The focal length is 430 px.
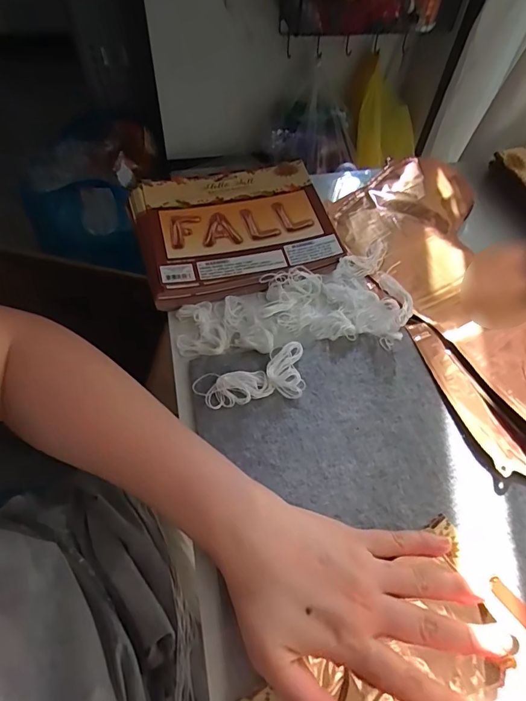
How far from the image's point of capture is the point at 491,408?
376 mm

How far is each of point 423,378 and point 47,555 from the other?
0.404 meters

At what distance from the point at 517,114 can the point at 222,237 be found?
41.8 centimetres

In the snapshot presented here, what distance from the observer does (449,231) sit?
1.651 feet

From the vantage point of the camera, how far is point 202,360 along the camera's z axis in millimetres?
394

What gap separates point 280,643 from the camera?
256 millimetres

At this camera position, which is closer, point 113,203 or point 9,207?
point 113,203

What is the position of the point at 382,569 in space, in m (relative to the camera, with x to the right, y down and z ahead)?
(0.080, 0.147, 0.287)

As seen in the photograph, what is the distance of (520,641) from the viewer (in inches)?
11.13

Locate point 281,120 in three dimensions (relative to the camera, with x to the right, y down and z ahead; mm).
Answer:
(44, -555, 1035)

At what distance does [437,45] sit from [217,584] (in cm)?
121.5

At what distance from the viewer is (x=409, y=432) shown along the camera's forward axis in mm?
361

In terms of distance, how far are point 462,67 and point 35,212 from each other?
0.966 m

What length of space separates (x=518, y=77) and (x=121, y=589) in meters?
0.735

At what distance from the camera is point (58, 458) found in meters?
0.305

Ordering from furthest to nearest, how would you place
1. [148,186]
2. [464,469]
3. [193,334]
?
[148,186], [193,334], [464,469]

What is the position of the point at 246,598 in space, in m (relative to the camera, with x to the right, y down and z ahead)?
(-0.010, 0.154, 0.266)

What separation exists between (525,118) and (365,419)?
1.526ft

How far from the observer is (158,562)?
478mm

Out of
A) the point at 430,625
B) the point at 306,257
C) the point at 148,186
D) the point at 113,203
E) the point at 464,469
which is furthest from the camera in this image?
the point at 113,203

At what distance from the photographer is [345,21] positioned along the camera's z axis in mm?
834

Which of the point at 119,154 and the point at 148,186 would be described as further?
the point at 119,154

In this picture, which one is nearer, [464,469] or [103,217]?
[464,469]
